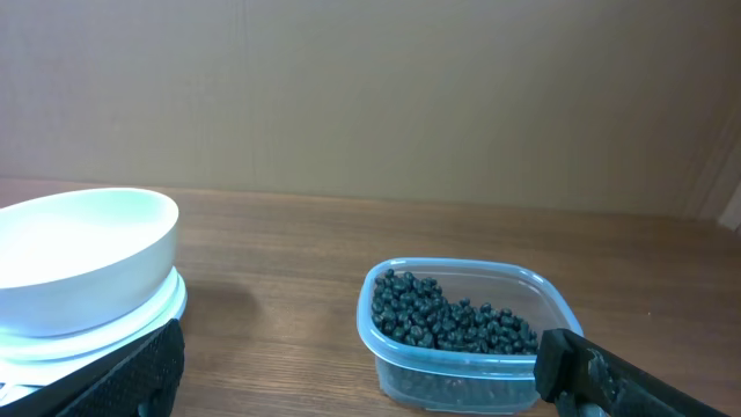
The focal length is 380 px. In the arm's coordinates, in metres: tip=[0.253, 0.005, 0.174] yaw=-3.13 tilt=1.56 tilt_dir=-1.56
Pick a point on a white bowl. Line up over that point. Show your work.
White bowl: pixel (88, 238)
Spot straight below the gripper: below the image
Gap right in the image ≈ -0.276 m
Gap up in the image ≈ 0.254 m
Image right, in the arm's axes = (cos(yaw), sin(yaw)) = (cos(-3.13), sin(-3.13)) = (-1.000, -0.012)
Image up, in the arm's axes = (-sin(yaw), cos(yaw)) = (0.012, -1.000)
Move = gap right × image right + gap up × image up = -0.276 × (-1.000, -0.012) + 0.254 × (0.012, -1.000) = (0.279, -0.251) m
Goal = tip + move = (0.253, 0.005) + (0.279, -0.251) = (0.532, -0.246) m
Distance to move = √(0.279² + (-0.251)²) = 0.375 m
Lined up before the move (within 0.02 m)? 0.375 ≥ 0.02, so no
